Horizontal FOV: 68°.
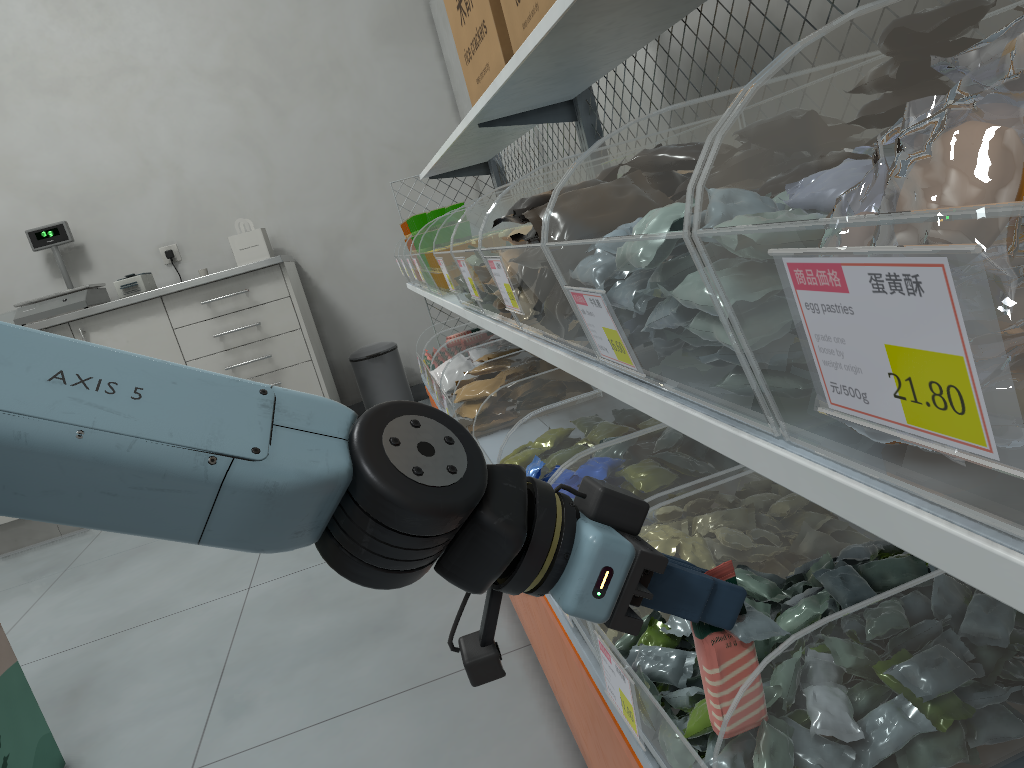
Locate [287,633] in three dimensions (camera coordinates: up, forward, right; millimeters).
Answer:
(-604, 1824, -544)

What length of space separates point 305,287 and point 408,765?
2961mm

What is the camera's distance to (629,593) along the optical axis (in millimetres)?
423

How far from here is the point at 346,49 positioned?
12.133ft

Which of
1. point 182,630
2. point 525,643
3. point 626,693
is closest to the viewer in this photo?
point 626,693

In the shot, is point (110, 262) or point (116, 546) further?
point (110, 262)

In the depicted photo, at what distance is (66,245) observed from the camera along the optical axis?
358.5 centimetres

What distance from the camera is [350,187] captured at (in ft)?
12.483

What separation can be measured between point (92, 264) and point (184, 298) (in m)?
0.804

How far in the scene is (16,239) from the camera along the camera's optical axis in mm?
3538

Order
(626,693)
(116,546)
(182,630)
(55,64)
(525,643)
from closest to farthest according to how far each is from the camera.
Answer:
(626,693) < (525,643) < (182,630) < (116,546) < (55,64)

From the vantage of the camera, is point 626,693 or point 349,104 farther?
point 349,104

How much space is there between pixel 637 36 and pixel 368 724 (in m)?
1.248

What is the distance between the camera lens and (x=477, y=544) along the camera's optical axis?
0.415 m

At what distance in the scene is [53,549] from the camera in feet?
10.335

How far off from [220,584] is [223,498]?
210.7 cm

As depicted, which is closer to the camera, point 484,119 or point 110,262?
point 484,119

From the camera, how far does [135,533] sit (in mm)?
366

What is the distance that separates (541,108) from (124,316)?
2316mm

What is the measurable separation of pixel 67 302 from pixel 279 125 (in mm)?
1282

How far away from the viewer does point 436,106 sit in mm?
3827

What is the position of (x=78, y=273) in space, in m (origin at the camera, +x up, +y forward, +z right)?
(0.530, 3.615, -2.081)

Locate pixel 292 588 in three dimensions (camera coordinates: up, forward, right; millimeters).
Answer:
(-565, 2079, -606)
